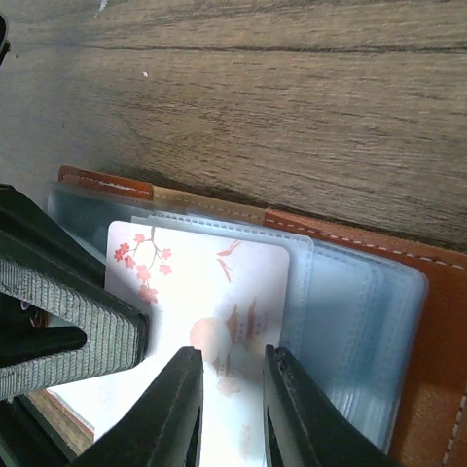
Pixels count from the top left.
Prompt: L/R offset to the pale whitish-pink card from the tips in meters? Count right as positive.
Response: -0.006

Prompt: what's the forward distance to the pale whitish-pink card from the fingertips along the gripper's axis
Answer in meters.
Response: 0.014

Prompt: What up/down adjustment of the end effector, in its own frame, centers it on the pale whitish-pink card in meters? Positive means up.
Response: +0.014

